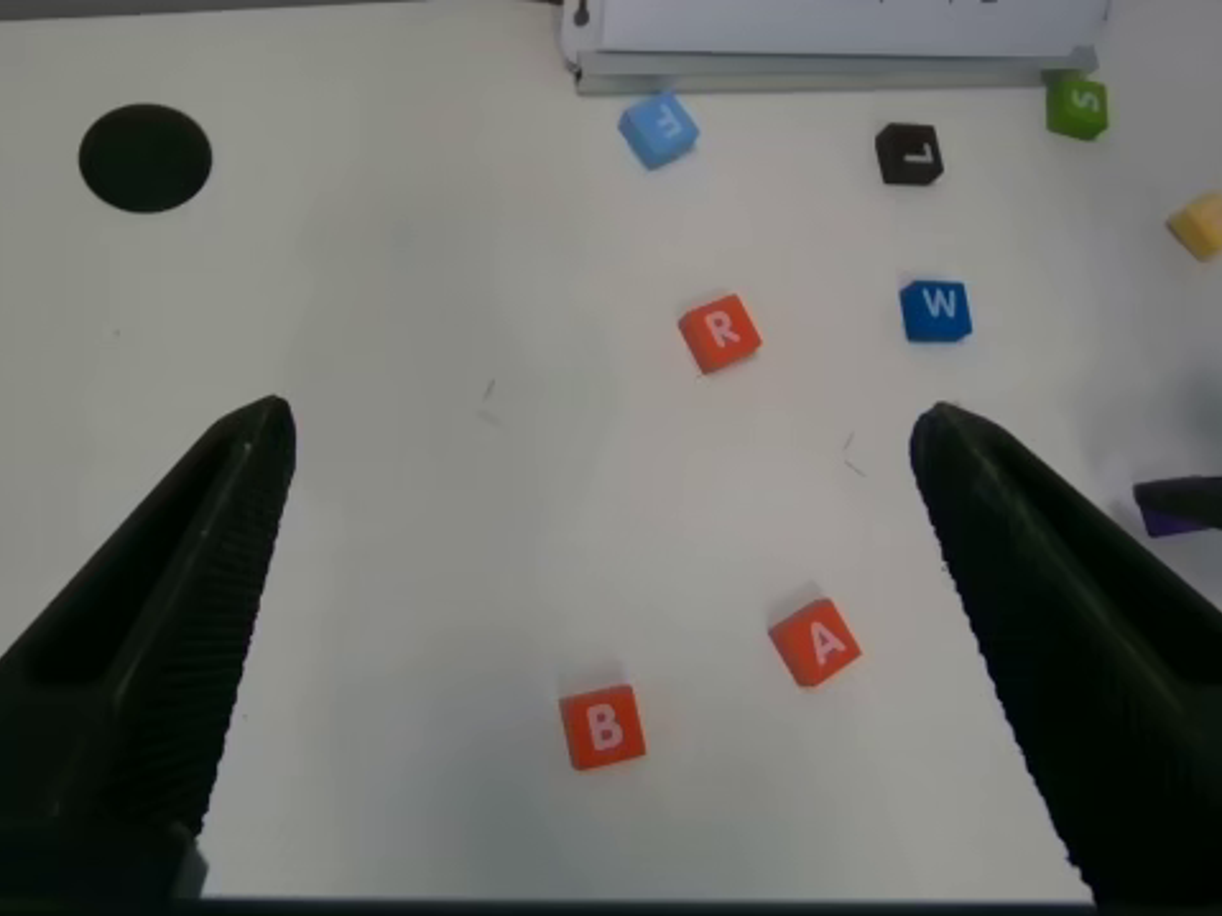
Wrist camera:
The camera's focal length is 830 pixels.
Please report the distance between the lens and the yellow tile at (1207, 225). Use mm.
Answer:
484 mm or so.
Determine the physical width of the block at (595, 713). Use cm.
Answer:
I'd put it at 3.0 cm.
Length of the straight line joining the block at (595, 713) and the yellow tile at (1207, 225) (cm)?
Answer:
approx 46.9 cm
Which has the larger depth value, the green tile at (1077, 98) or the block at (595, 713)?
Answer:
It would be the green tile.
